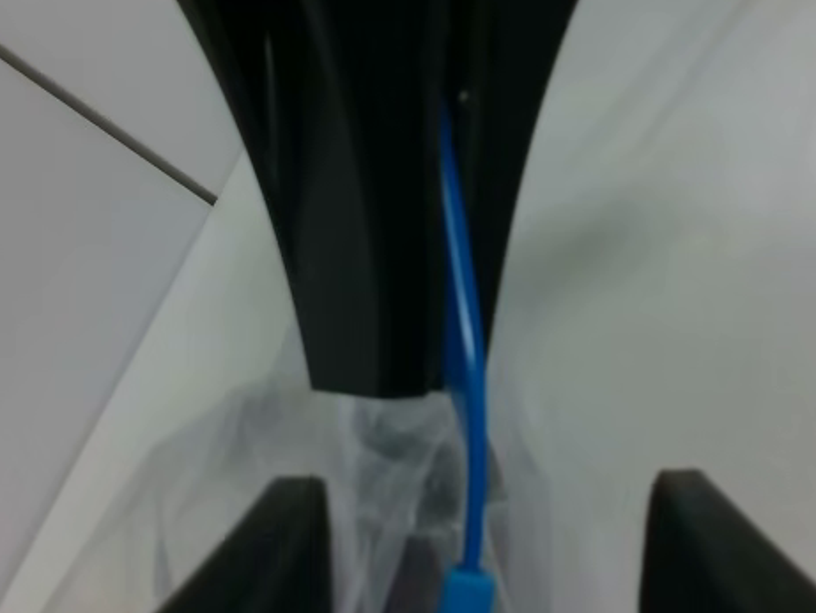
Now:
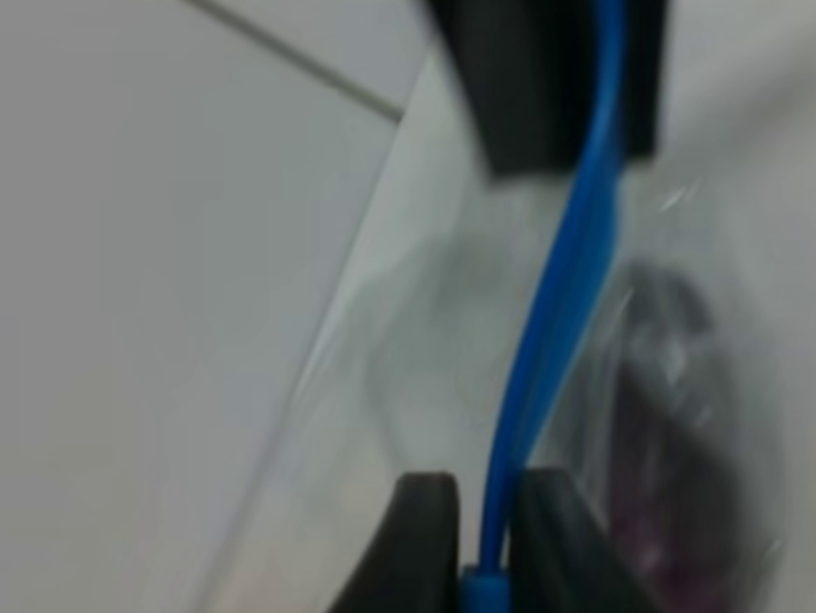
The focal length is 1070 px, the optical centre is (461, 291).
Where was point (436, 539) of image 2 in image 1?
on the gripper
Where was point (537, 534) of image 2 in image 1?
on the gripper
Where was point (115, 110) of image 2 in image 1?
out of view
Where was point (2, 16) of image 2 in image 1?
out of view
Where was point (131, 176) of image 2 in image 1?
out of view
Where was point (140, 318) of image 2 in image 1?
out of view
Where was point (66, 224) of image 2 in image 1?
out of view
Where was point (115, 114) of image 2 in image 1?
out of view
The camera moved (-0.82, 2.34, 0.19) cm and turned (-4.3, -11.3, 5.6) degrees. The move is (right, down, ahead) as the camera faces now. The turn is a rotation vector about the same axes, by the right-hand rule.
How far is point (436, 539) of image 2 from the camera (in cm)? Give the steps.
Same point in image 1: it moves with the camera, so can't triangulate
Estimated depth ≈ 10.2 cm
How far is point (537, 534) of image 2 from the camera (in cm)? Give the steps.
Same point in image 1: it moves with the camera, so can't triangulate
Estimated depth ≈ 10.6 cm
